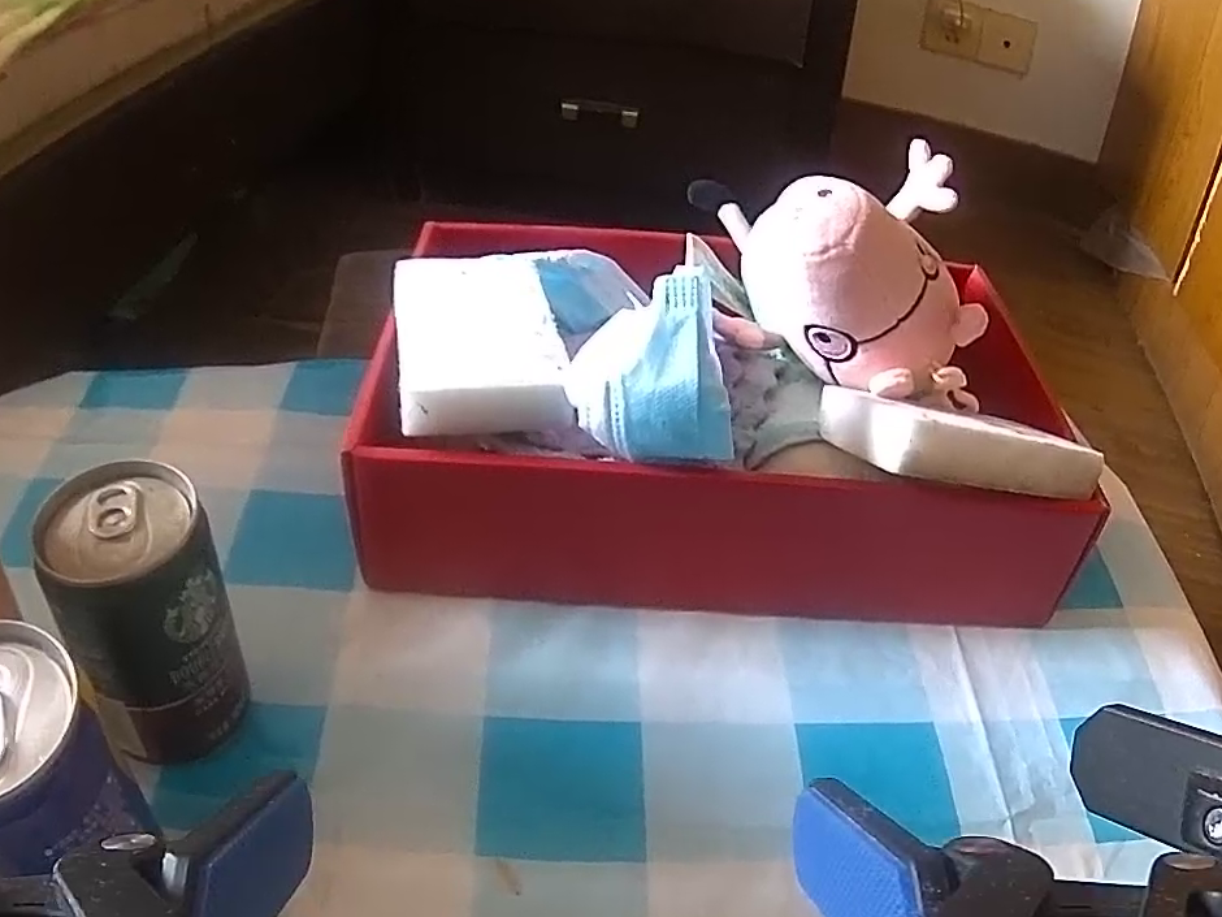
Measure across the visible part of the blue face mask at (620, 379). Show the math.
Physical size ≈ 5.0 cm
Opposite edges: (566, 389), (718, 363)
Apparent size = √((718 - 566)² + (389 - 363)²) = 154 px
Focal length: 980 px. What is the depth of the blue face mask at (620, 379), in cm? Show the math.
Depth = focal length × physical size / apparent size = 980 × 5.0 / 154 = 31.8 cm
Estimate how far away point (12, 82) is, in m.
0.495
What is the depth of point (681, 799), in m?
0.318
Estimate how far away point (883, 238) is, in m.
0.309
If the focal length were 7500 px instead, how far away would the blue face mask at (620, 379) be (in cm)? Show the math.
Depth = focal length × physical size / apparent size = 7500 × 5.0 / 154 = 243.5 cm
